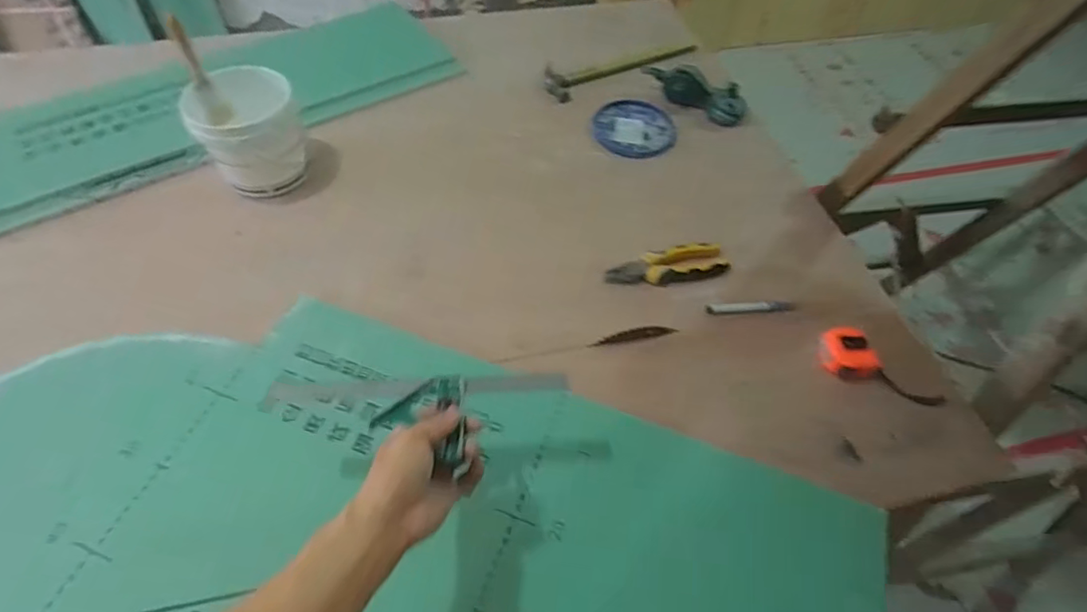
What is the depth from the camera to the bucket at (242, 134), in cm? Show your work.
Edge pixels: (244, 65), (244, 195)
Real span across the line of sight ≈ 21.0 cm
Span in pixels = 195 - 65 = 130 px
Focal length ≈ 550 px
Distance = focal length × real span / span in pixels = 550 × 21.0 / 130 = 88.8 cm
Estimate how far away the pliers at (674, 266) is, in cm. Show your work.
Edge pixels: (603, 278), (726, 259)
Real span across the line of sight ≈ 19.0 cm
Span in pixels = √((726 - 603)² + (278 - 259)²) = 124 px
Distance = focal length × real span / span in pixels = 550 × 19.0 / 124 = 84.3 cm
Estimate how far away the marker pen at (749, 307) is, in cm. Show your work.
Edge pixels: (705, 310), (793, 305)
Real span across the line of sight ≈ 12.9 cm
Span in pixels = √((793 - 705)² + (310 - 305)²) = 88 px
Distance = focal length × real span / span in pixels = 550 × 12.9 / 88 = 80.6 cm
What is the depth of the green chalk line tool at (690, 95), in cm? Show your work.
Edge pixels: (642, 68), (745, 117)
Real span across the line of sight ≈ 22.1 cm
Span in pixels = √((745 - 642)² + (117 - 68)²) = 114 px
Distance = focal length × real span / span in pixels = 550 × 22.1 / 114 = 106.6 cm
